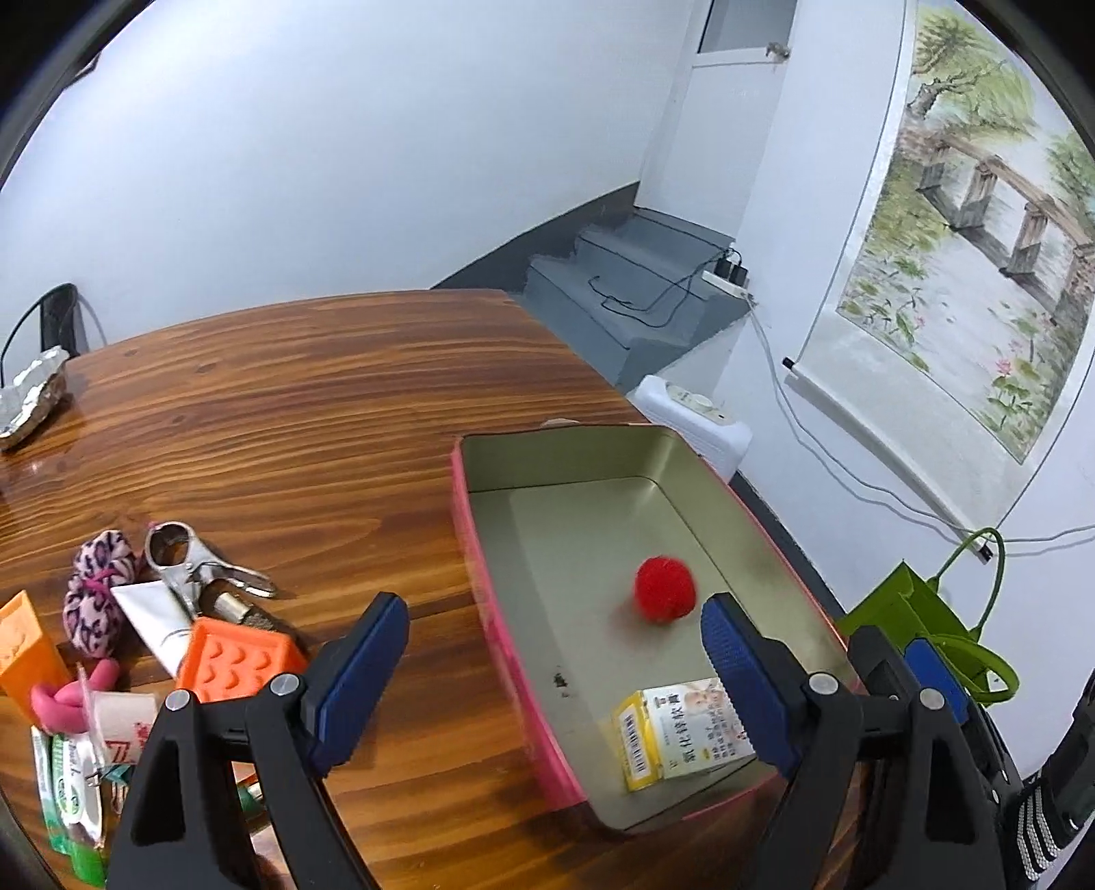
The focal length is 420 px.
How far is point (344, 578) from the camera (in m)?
0.23
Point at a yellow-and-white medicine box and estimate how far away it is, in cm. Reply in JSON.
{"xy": [678, 733], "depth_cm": 15.3}
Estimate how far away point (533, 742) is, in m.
0.16
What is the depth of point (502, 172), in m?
1.41
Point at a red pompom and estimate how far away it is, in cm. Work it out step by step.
Location: (664, 589)
Edges: (632, 590), (697, 590)
Apparent span = 697 − 632 = 65 px
True span ≈ 4.0 cm
Depth = focal length × true span ÷ apparent span = 420 × 4.0 ÷ 65 = 25.8 cm
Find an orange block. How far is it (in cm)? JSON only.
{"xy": [240, 665], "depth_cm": 12.9}
